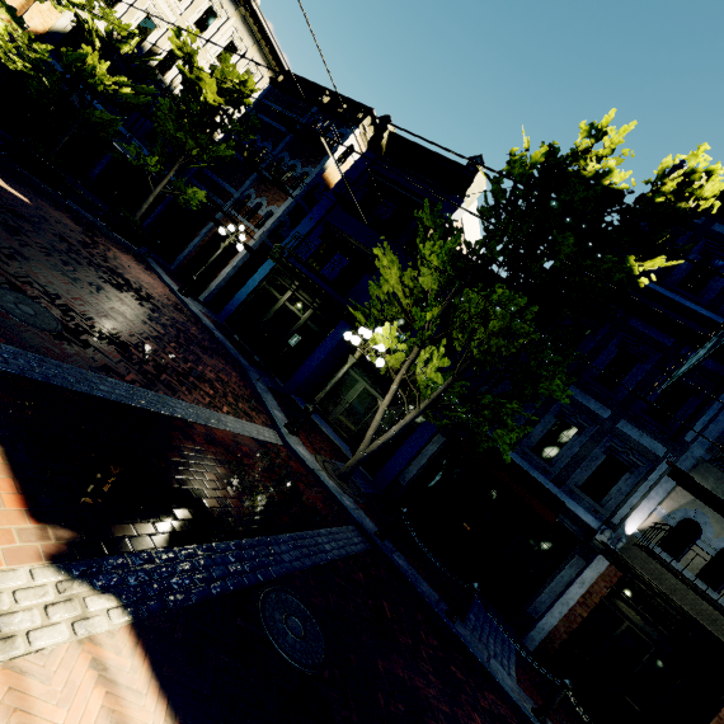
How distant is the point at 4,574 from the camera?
2640mm

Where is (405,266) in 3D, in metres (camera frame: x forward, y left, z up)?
(15.61, -1.65, 3.67)

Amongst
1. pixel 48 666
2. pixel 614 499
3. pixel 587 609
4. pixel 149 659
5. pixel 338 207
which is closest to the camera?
pixel 48 666

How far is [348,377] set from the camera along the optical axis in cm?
1618

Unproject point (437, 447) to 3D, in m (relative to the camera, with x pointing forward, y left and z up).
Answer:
(13.32, -2.45, -2.80)

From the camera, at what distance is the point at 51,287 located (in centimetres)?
726

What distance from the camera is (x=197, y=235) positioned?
20599mm

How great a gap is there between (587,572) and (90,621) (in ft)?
38.8

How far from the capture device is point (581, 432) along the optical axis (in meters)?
12.3

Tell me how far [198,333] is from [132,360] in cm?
616

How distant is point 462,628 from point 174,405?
7.02 metres

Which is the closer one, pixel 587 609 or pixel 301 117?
pixel 587 609

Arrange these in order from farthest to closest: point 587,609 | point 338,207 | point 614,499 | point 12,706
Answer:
1. point 338,207
2. point 614,499
3. point 587,609
4. point 12,706

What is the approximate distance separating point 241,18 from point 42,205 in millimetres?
17844

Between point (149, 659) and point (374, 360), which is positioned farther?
point (374, 360)

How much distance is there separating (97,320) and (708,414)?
1511 cm

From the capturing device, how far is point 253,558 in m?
4.94

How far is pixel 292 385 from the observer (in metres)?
15.5

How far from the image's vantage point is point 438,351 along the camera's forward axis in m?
9.35

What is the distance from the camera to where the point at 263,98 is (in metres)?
22.3

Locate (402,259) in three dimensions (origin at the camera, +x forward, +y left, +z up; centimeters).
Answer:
(1576, -152, 395)

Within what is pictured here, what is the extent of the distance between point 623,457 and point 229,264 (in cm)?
1714

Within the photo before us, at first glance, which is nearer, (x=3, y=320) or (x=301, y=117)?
(x=3, y=320)
